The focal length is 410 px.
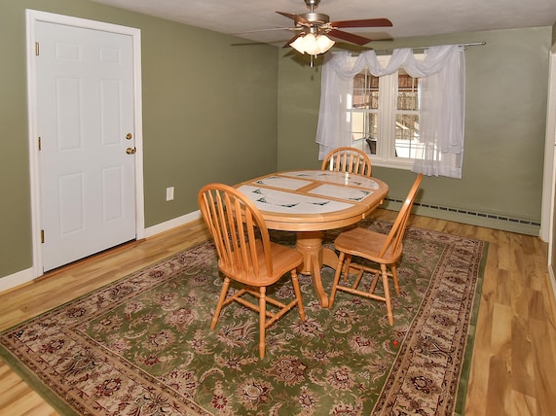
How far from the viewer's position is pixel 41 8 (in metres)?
3.05

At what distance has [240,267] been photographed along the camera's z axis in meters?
2.31

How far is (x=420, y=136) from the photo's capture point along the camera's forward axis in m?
4.84

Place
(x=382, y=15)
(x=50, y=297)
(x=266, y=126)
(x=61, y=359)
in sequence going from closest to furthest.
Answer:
(x=61, y=359) → (x=50, y=297) → (x=382, y=15) → (x=266, y=126)

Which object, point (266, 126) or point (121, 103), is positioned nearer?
point (121, 103)

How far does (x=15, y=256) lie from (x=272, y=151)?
3598mm

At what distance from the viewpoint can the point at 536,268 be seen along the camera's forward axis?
343 cm

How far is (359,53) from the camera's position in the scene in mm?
5079

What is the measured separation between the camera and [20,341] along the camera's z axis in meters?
2.39

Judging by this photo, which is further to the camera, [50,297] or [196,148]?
[196,148]

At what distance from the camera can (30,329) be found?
2.51 metres

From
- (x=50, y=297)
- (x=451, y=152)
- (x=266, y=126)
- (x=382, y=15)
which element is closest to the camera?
(x=50, y=297)

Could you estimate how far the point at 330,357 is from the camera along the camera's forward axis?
7.36 ft

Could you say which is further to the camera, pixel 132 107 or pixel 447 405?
pixel 132 107

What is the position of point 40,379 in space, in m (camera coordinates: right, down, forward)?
(-1.17, 0.85, 2.08)

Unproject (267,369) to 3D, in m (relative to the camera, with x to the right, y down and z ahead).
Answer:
(-0.05, 0.84, 2.14)

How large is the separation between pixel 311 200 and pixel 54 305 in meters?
1.86

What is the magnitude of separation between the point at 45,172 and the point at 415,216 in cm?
391

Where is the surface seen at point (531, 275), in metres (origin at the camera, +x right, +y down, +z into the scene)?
(2.05, 0.55, 3.29)

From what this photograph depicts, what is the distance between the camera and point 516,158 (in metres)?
4.35

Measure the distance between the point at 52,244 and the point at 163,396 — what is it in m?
1.96

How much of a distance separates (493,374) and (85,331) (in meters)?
2.29

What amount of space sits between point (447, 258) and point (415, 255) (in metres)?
0.28
